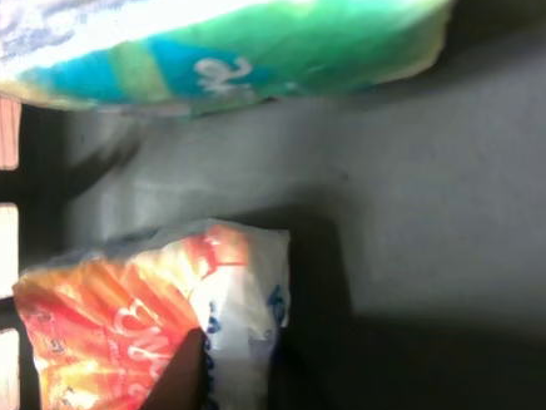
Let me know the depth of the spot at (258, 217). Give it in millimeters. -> approximately 106 mm
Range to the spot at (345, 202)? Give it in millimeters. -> approximately 99 mm
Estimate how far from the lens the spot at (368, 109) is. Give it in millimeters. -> approximately 96 mm
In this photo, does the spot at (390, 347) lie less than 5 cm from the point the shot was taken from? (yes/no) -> no
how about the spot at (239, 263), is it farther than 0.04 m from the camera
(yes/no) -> yes
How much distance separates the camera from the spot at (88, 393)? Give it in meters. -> approximately 0.104 m
